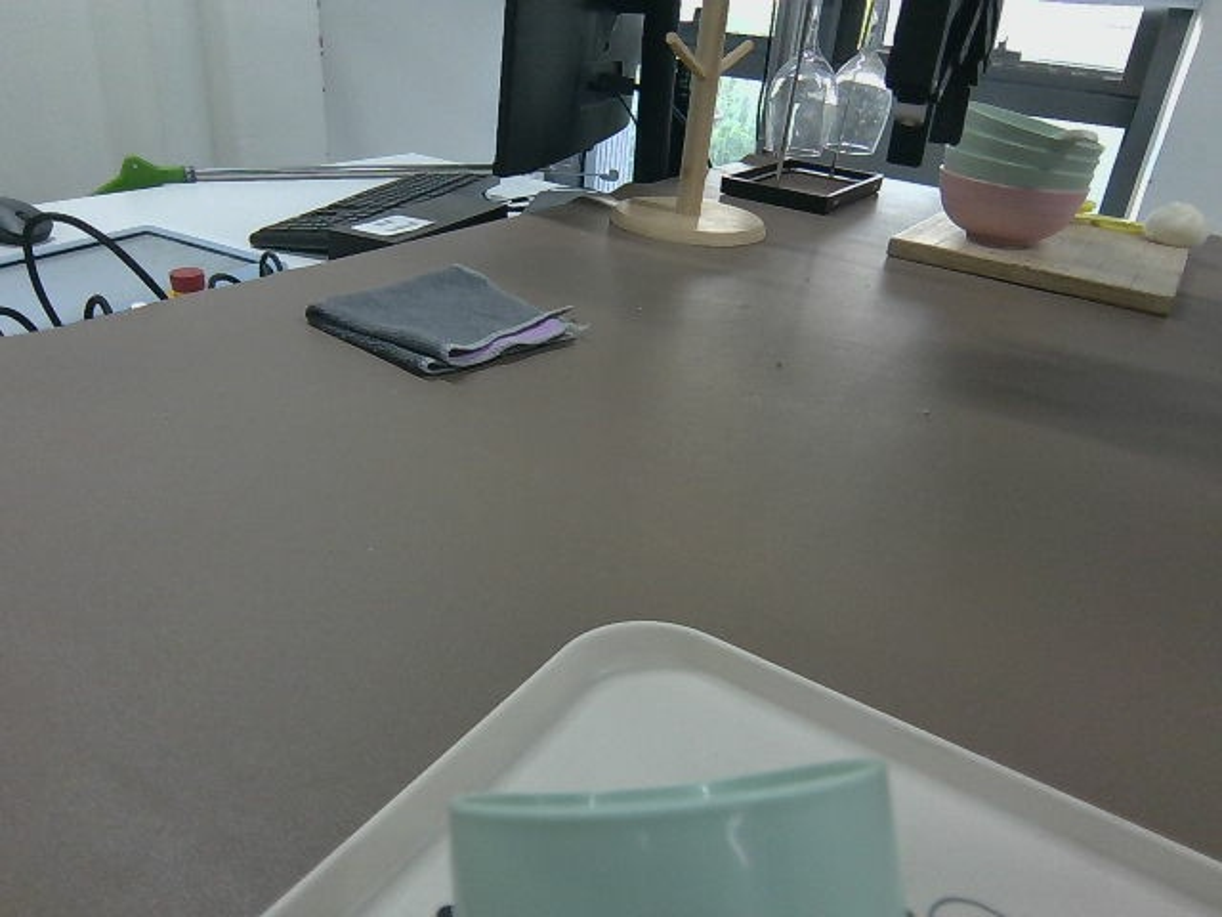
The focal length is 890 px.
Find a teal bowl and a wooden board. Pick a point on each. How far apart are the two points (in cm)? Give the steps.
Teal bowl: at (728, 868), depth ≈ 21.0 cm
Wooden board: at (1117, 268), depth ≈ 79.0 cm
Offset in the image plane ≈ 50.2 cm
Depth offset = 79.0 − 21.0 = 58.0 cm
Total distance = √(offset in the image plane² + depth offset²) = √(50.2² + 58.0²) = 76.7 cm
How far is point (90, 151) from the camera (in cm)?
232.1
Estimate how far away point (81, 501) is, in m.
0.35
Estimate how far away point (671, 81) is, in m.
1.04
